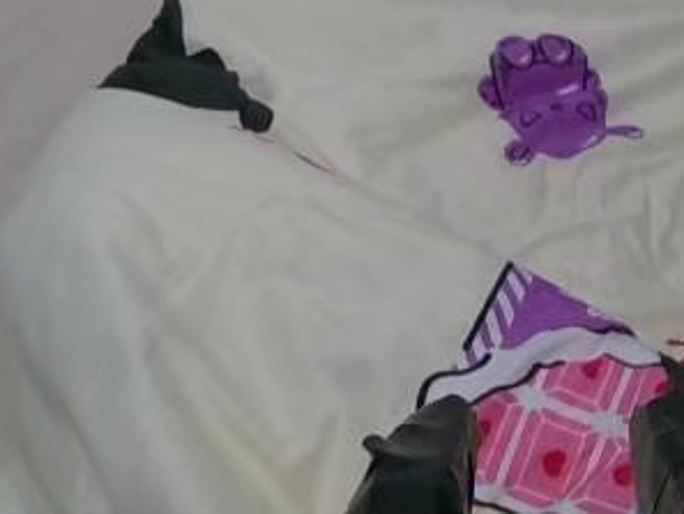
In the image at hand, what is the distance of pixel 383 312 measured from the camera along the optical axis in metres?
0.34

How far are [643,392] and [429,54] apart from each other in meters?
0.33

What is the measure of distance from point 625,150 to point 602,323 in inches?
9.94

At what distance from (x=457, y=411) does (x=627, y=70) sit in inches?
21.87

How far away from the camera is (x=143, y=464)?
0.990 feet

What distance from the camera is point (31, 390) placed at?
1.128ft

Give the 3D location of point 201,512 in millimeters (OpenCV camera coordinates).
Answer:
(-43, 79, 291)

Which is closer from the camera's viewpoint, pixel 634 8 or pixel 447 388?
pixel 447 388

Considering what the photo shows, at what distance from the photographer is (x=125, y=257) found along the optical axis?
1.149 ft

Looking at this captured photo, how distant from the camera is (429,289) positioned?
1.141 feet

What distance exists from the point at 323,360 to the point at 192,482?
0.06 m

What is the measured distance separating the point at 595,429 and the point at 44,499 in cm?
19.3

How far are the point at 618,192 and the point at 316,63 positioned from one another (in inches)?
7.53

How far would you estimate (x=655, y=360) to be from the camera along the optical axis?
32.1cm

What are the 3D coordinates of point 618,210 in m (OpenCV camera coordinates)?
(0.158, -0.026, 0.526)

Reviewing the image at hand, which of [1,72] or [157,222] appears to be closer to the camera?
[157,222]

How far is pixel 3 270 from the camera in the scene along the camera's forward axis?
36.8 cm

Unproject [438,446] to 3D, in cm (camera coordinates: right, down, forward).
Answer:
(0.9, 1.8, 9.0)

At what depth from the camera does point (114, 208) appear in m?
0.37

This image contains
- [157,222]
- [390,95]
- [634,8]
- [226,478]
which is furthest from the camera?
[634,8]

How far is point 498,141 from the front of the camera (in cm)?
55.3

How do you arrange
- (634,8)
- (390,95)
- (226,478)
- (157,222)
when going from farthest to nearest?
1. (634,8)
2. (390,95)
3. (157,222)
4. (226,478)
